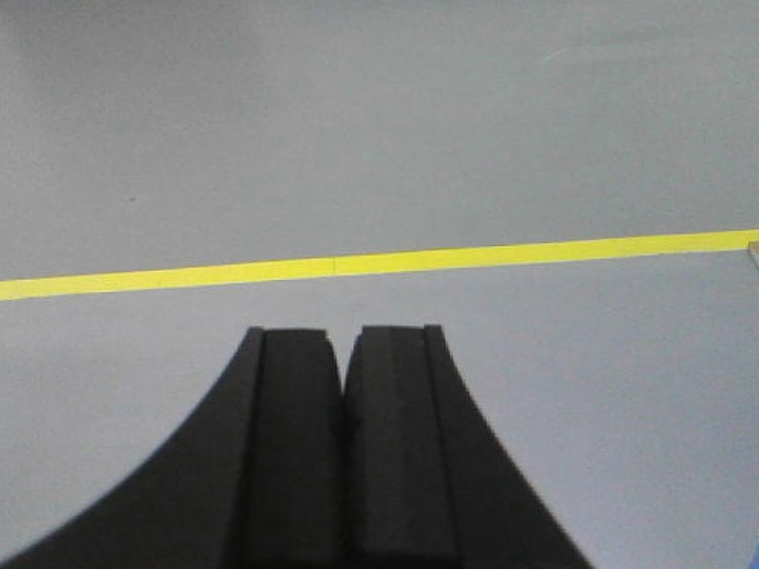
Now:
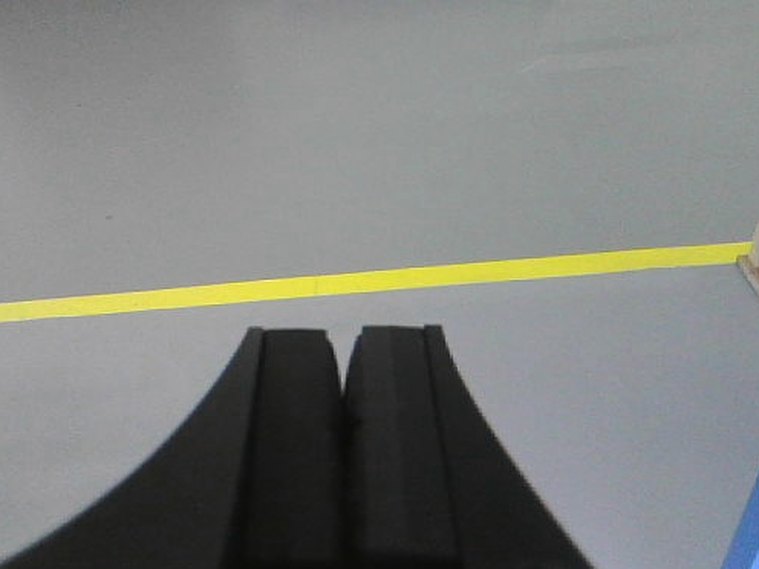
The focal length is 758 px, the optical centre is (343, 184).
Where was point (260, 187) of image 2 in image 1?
[278, 172]
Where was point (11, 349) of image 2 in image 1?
[34, 322]
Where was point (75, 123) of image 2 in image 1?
[98, 108]
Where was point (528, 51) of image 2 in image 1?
[545, 43]
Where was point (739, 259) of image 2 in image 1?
[750, 245]
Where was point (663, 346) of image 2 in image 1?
[672, 329]
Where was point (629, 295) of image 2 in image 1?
[639, 280]
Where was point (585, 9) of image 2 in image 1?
[603, 3]
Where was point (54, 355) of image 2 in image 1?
[75, 329]
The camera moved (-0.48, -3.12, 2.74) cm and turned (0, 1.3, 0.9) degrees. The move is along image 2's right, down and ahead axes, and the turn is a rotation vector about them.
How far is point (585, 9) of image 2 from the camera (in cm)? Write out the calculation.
Same point in image 1: (603, 3)
Lens distortion: small
Corrected for the turn = (603, 3) rotated by (0, -1.3, -0.9) degrees = (581, 0)
Disparity in y = 0 − 9 = -9 px, too small to triangulate
Depth ≈ 231.1 cm
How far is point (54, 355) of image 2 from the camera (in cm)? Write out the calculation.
Same point in image 1: (75, 329)
Lens distortion: small
Corrected for the turn = (75, 329) rotated by (0, -1.3, -0.9) degrees = (58, 335)
Disparity in y = 335 − 355 = -20 px
Pixels from centre = 335 − 184 = 151 px
Depth = (focal length × move down − pixels from centre × move ahead) / disparity = (758 × (-3.12) − 151 × 2.74) / (-20) = (-2364.96 − 413.74) / (-20) = -2778.7 / (-20) = 138.9 cm
